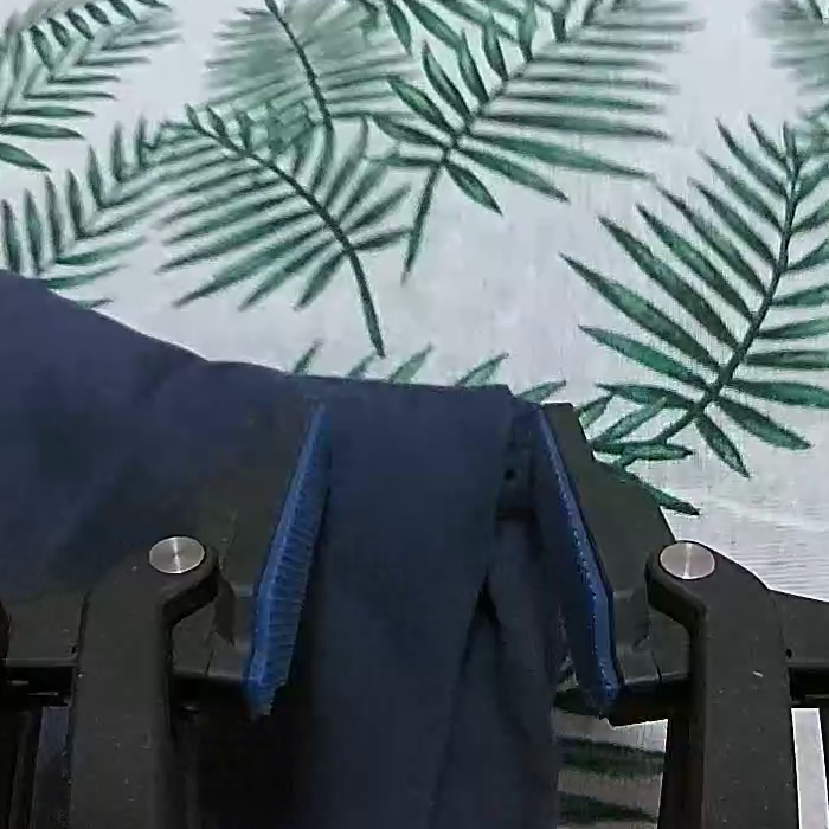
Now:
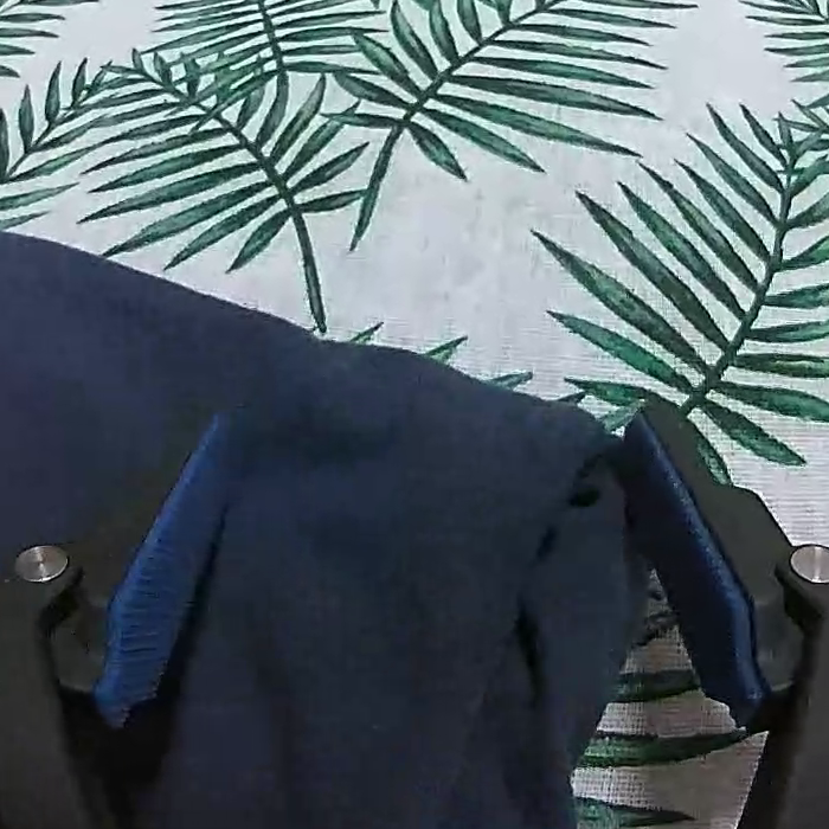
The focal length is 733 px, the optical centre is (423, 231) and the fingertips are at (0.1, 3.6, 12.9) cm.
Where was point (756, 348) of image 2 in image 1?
[764, 347]
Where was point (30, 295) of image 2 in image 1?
[111, 339]
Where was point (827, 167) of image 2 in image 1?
out of view
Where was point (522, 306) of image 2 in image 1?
[556, 323]
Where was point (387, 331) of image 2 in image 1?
[439, 353]
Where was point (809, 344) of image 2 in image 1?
[813, 339]
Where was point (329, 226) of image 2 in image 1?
[382, 263]
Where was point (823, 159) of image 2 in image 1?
[826, 164]
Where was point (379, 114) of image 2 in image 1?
[419, 155]
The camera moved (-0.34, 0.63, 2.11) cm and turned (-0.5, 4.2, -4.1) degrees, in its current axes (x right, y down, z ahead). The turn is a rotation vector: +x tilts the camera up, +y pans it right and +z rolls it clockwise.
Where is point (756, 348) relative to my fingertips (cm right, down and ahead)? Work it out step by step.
Same point in image 1: (764, 347)
Lens distortion: noticeable, but triangulation still works here
Without the rotation = (764, 347) rotated by (0.5, -4.2, 4.1) degrees = (692, 359)
Shift in x = 692 - 756 = -64 px
Pixels from centre = 692 - 423 = 269 px
Depth = (focal length * move right - pixels from centre * move ahead) / shift = (733 * (-0.34) - 269 * 2.11) / (-64) = (-249.22 - 567.59) / (-64) = -816.81 / (-64) = 12.8 cm
Right of the camera ≈ 6.3 cm
Down from the camera ≈ 2.2 cm
From the fingertips = (right, down, depth) - fingertips = (6.3, 2.2, 12.8) - (0.1, 3.6, 12.9) = (6.2, -1.4, -0.1) cm
Is that point where the fingertips would close? no
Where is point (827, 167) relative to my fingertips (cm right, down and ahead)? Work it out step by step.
Same point in image 1: out of view, so can't triangulate
Depth ≈ 16.8 cm
Right of the camera ≈ 10.4 cm
Down from the camera ≈ -1.7 cm
From the fingertips = (right, down, depth) - fingertips = (10.4, -1.7, 16.8) - (0.1, 3.6, 12.9) = (10.3, -5.3, 3.9) cm
Is that point where the fingertips would close? no
